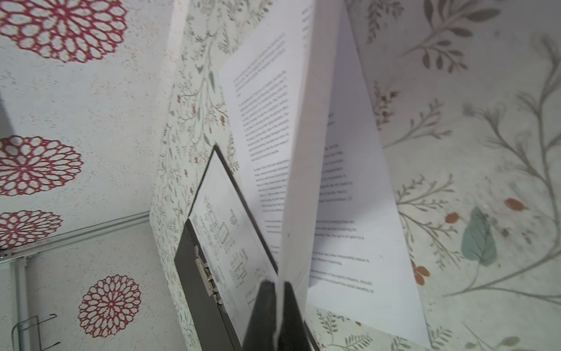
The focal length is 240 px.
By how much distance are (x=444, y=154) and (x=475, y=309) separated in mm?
92

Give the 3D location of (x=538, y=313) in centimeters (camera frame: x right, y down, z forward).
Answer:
(13.6, 6.8, 13.2)

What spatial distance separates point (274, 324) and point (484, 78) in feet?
0.504

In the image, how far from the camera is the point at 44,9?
32.8 centimetres

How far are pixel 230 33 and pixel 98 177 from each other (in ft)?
1.982

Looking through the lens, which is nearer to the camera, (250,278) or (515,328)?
(515,328)

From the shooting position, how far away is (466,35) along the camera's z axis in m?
0.128

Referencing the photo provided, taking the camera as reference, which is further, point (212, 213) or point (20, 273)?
point (20, 273)

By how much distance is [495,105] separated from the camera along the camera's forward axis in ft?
0.414

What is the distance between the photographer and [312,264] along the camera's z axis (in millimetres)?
258

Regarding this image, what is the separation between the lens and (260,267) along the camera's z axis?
33.5 centimetres

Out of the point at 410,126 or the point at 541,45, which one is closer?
the point at 541,45

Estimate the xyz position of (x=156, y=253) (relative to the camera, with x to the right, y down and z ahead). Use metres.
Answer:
(-0.476, 0.278, 0.926)

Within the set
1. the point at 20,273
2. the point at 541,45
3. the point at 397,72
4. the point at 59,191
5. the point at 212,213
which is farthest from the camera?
the point at 20,273

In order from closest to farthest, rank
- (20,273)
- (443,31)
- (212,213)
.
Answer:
(443,31) → (212,213) → (20,273)

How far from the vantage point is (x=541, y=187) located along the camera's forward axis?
120mm

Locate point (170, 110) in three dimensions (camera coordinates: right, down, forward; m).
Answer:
(-0.246, -0.136, 0.522)

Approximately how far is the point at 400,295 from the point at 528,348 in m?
0.067

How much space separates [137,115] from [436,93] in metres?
0.610

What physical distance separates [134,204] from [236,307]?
0.647m

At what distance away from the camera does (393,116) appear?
6.55 inches

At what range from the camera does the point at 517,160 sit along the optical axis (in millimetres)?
125

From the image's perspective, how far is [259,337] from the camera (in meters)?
0.068
